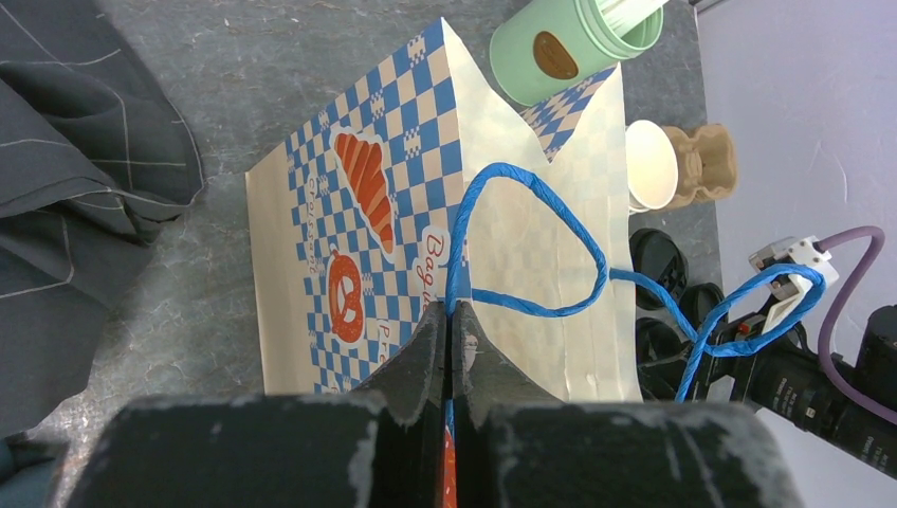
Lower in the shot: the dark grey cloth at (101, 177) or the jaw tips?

The jaw tips are lower in the shot.

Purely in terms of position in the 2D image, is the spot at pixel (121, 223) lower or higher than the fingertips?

The spot at pixel (121, 223) is higher in the 2D image.

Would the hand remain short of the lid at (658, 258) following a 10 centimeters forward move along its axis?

yep

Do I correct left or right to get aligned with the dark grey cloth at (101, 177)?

left

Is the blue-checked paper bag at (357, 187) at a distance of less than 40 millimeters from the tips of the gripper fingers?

nope

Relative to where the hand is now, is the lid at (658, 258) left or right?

Right.

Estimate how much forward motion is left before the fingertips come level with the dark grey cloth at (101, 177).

115 millimeters in the pointing direction.

